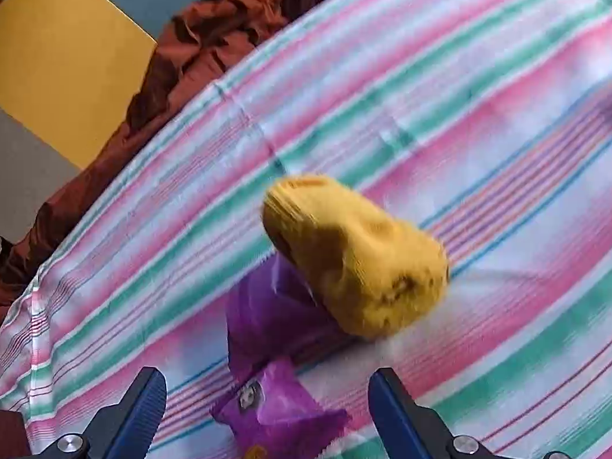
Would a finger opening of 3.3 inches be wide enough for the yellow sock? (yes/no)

yes

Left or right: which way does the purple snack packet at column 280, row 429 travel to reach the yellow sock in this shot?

right

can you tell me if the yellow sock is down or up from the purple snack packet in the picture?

up

